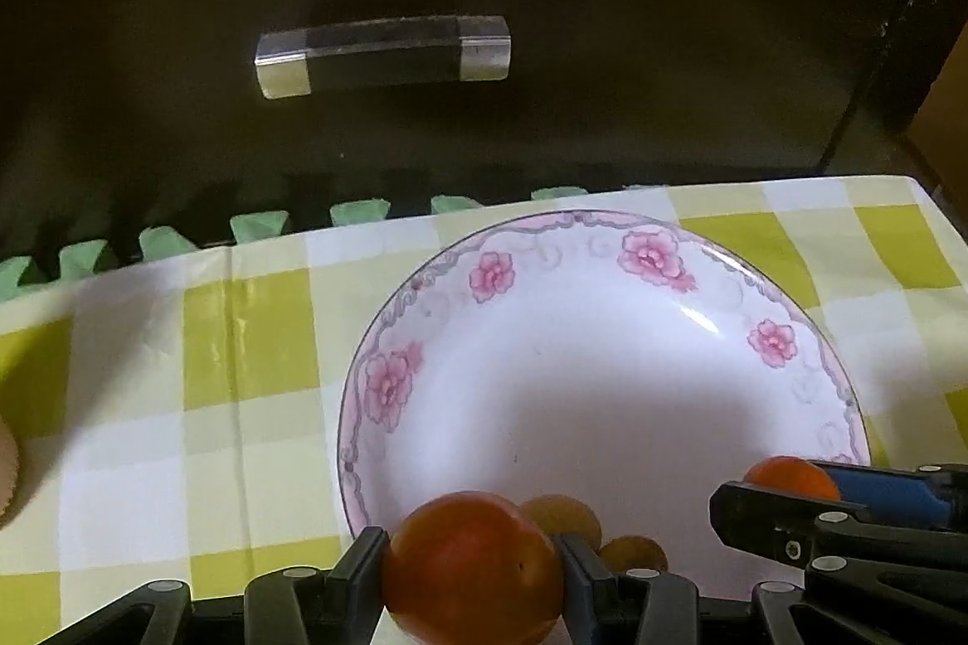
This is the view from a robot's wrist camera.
### If the robot picked up the floral plate at (601, 356) and carried it over to the large orange-red fruit at (472, 577), would it move up or down in the image?
Options: down | up
down

### Would you say the large orange-red fruit at (472, 577) is closer to the viewer than the floral plate at (601, 356), or farther from the viewer?
Options: closer | farther
closer

### Is the width of the large orange-red fruit at (472, 577) shorter than 0.02 metres?
Options: Yes | No
No

### To get to the large orange-red fruit at (472, 577), must the red tomato at (780, 472) move right or left in the picture?
Options: right | left
left

